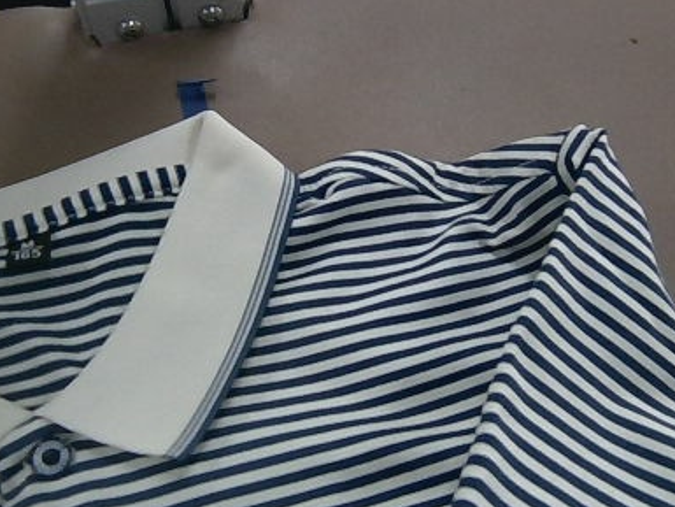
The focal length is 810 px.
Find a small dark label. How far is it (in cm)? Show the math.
Position in the image: (28, 255)
Edges: (7, 255), (50, 249)
Size in pixels = sqrt((50 - 7)**2 + (255 - 249)**2) = 43 px
Physical size ~ 1.4 cm
Distance from the camera = focal length * physical size / size in pixels = 810 * 1.4 / 43 = 26.4 cm
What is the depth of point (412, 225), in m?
0.289
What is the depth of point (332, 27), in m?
0.345
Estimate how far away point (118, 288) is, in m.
0.272
